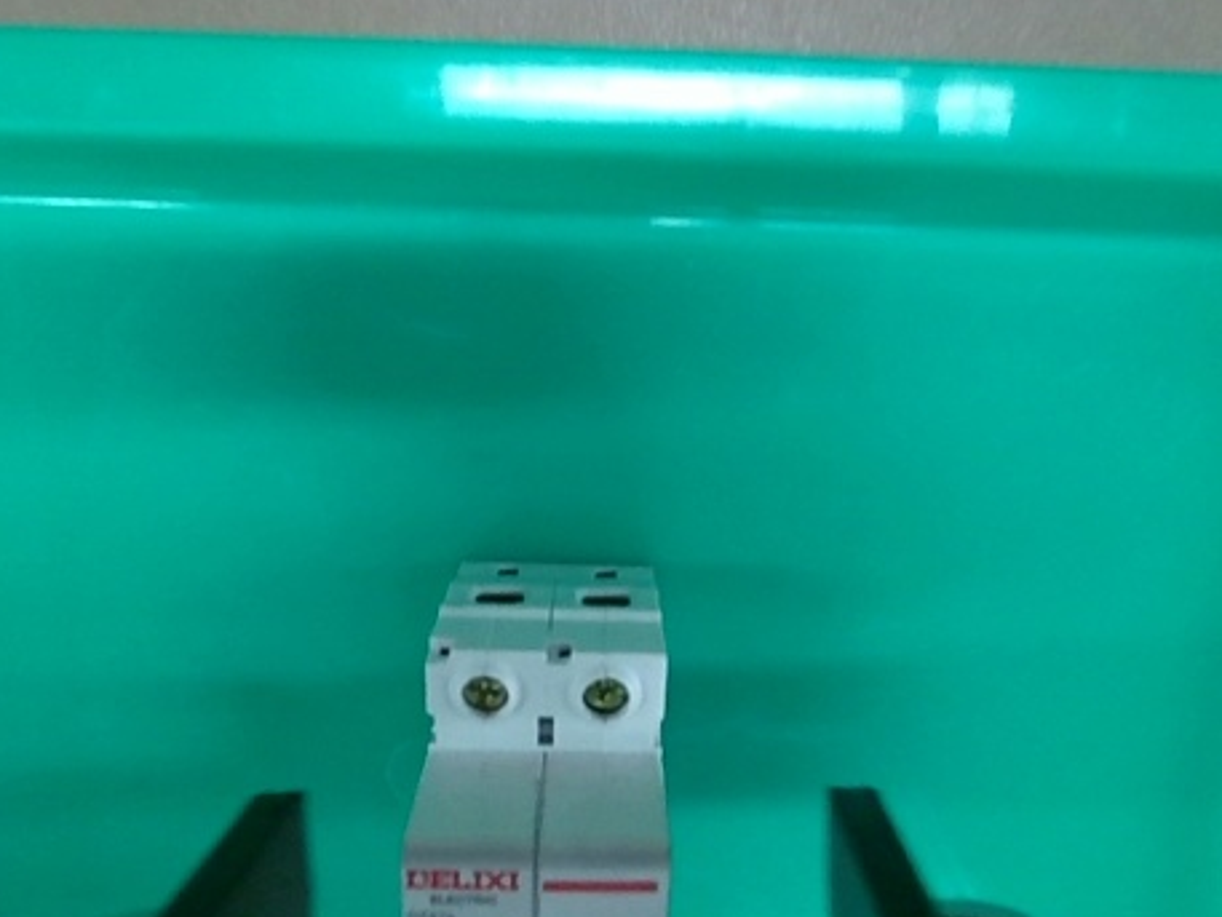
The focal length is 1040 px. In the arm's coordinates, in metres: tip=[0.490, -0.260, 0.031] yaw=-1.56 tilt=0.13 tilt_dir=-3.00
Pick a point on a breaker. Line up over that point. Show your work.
Breaker: pixel (536, 848)
Spot straight below the gripper: (566, 821)
Error right in the image ≈ -0.003 m
Error up in the image ≈ 0.013 m (measured parallel to the ground, though from here the point appears below the landing spot)
Image right, in the arm's axes = (cos(yaw), sin(yaw)) = (cos(-1.56), sin(-1.56)) = (0.011, -1.000)
Image up, in the arm's axes = (-sin(yaw), cos(yaw)) = (1.000, 0.011)
Move = error right × image right + error up × image up = -0.003 × (0.011, -1.000) + 0.013 × (1.000, 0.011) = (0.013, 0.003) m
Goal = tip + move = (0.490, -0.260) + (0.013, 0.003) = (0.503, -0.257) m
Distance to move = √(0.013² + 0.003²) = 0.013 m
Lined up already (within 0.02 m)? 0.013 < 0.02, so yes
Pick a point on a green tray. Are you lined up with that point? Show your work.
Green tray: pixel (1022, 413)
Spot straight below the gripper: (566, 821)
Error right in the image ≈ 0.083 m
Error up in the image ≈ 0.057 m
Image right, in the arm's axes = (cos(yaw), sin(yaw)) = (cos(-1.56), sin(-1.56)) = (0.011, -1.000)
Image up, in the arm's axes = (-sin(yaw), cos(yaw)) = (1.000, 0.011)
Move = error right × image right + error up × image up = 0.083 × (0.011, -1.000) + 0.057 × (1.000, 0.011) = (0.058, -0.082) m
Goal = tip + move = (0.490, -0.260) + (0.058, -0.082) = (0.548, -0.342) m
Distance to move = √(0.058² + (-0.082)²) = 0.100 m
Lined up (within 0.02 m)? 0.100 ≥ 0.02, so no
